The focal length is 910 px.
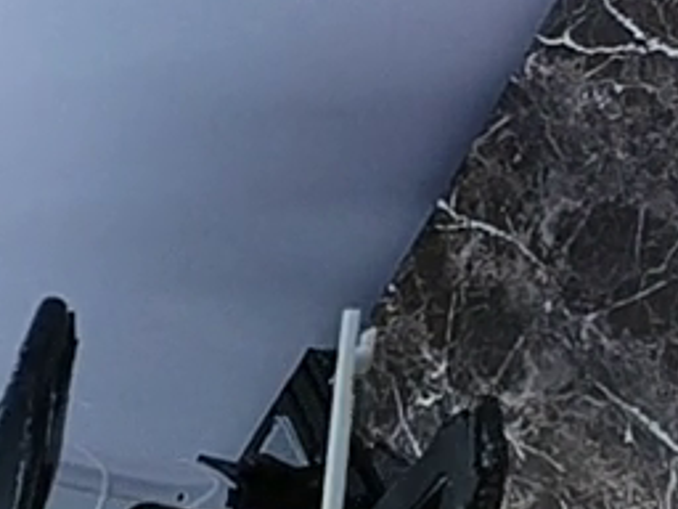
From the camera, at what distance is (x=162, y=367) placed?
2.664 feet

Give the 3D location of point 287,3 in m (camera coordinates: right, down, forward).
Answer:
(-0.041, -0.199, 0.701)

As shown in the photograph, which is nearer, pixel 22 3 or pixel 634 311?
pixel 634 311

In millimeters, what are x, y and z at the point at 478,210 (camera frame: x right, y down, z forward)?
(110, -34, 714)

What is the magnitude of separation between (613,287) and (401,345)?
221 mm

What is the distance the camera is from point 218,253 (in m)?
0.78

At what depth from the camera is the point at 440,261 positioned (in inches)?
28.90

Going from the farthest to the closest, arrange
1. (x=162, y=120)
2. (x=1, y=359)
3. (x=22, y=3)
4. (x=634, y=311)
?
(x=1, y=359)
(x=162, y=120)
(x=22, y=3)
(x=634, y=311)

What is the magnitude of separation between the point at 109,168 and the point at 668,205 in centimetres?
43.0

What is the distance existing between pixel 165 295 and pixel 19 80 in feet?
0.75

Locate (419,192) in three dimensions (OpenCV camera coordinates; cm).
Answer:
(7.2, -5.5, 80.8)

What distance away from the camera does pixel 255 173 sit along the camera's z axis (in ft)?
2.48

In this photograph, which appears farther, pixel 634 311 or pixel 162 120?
pixel 162 120

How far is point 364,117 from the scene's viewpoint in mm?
762

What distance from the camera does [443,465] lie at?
14.4 centimetres

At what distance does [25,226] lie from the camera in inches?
28.14

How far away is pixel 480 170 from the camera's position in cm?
72.9

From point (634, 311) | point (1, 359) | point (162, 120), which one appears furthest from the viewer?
point (1, 359)

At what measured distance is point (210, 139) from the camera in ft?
2.40

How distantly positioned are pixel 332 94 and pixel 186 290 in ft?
0.69

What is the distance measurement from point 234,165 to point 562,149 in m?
0.27

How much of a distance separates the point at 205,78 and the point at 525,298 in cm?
30.3
